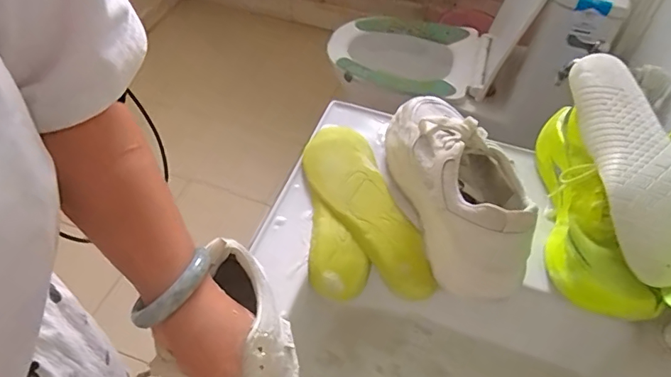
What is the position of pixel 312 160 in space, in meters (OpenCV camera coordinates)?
(-0.028, -0.031, 0.570)

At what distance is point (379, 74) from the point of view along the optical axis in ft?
4.46

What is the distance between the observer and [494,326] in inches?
20.80

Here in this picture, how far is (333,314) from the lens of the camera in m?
0.53

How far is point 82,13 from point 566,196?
18.49 inches

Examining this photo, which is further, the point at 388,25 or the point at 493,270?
the point at 388,25

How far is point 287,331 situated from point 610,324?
338mm

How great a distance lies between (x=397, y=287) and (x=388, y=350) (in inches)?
2.90

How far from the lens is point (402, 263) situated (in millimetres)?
491

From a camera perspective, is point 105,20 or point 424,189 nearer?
point 105,20

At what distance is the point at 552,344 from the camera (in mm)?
509

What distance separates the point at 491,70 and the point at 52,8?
1430 mm

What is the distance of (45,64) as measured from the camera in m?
0.28

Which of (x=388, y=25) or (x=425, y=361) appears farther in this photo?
(x=388, y=25)

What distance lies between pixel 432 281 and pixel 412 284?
20mm

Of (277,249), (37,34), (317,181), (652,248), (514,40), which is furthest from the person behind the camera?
(514,40)

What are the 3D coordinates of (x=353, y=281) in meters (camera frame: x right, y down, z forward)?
(0.018, 0.094, 0.479)

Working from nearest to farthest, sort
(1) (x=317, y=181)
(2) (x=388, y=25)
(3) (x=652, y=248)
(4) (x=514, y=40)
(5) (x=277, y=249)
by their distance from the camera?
(3) (x=652, y=248)
(5) (x=277, y=249)
(1) (x=317, y=181)
(4) (x=514, y=40)
(2) (x=388, y=25)

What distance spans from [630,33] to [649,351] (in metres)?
0.85

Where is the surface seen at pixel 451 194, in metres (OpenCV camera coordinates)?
(0.105, 0.006, 0.442)

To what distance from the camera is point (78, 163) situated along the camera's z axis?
1.046 ft

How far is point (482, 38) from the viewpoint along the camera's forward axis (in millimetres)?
1498

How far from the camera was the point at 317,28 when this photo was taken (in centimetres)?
213.7
